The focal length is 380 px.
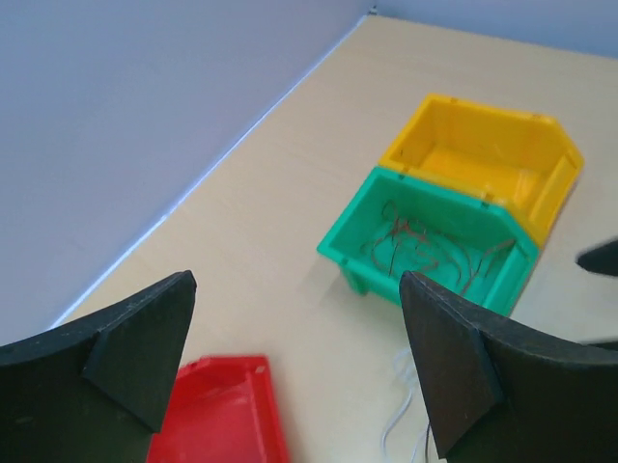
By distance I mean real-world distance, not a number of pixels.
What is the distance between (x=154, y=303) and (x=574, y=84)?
57.9 centimetres

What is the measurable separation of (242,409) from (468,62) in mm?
566

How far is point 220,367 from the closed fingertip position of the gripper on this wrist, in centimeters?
25.7

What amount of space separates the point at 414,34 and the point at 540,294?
1.572 ft

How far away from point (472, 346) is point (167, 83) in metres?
0.528

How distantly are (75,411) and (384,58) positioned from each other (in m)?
0.662

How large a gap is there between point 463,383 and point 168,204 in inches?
22.55

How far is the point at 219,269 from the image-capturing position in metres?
0.505

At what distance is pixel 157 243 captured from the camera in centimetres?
56.6

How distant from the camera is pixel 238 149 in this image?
61.7cm

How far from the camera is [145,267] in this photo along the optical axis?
21.59 inches

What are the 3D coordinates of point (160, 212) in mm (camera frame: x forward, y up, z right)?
(588, 38, -236)

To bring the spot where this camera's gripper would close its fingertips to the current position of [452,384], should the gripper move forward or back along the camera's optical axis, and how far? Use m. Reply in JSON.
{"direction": "back", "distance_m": 0.052}

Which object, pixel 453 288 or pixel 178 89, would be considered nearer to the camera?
pixel 453 288

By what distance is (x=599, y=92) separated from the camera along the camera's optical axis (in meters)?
0.467

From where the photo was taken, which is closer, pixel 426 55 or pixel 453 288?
pixel 453 288

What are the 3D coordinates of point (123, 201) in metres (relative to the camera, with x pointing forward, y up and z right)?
(0.535, 0.051, -0.268)

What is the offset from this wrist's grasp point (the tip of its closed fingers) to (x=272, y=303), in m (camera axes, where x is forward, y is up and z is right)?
(0.307, -0.064, -0.041)

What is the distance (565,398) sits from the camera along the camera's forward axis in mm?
53

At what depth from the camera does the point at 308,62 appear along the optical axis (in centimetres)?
66.1

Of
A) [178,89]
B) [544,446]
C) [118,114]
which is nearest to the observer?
[544,446]

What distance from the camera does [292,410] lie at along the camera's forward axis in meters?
0.387

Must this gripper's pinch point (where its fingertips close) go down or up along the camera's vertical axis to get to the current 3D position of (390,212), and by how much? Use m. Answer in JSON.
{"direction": "up", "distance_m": 0.045}

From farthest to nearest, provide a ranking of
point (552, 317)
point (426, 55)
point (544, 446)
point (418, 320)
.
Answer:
1. point (426, 55)
2. point (552, 317)
3. point (418, 320)
4. point (544, 446)

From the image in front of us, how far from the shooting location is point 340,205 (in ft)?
1.637

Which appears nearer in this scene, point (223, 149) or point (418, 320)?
point (418, 320)

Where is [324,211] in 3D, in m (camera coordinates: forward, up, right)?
(0.502, 0.033, 0.017)
